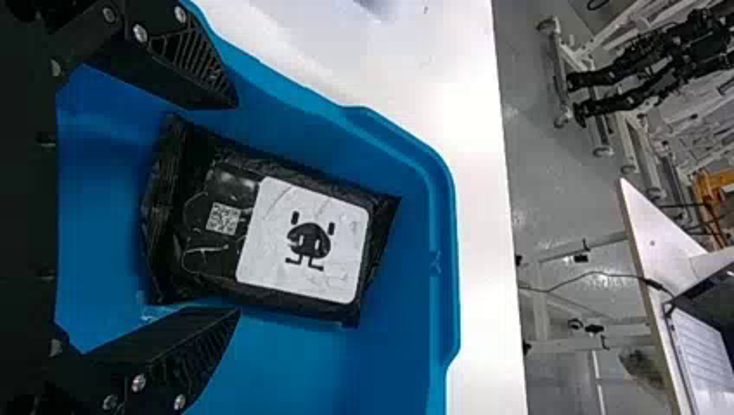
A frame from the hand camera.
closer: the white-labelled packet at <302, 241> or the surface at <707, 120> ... The white-labelled packet at <302, 241>.
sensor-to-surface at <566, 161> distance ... 2.62 m.
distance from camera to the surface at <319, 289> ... 0.20 m.
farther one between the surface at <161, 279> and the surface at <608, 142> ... The surface at <608, 142>.
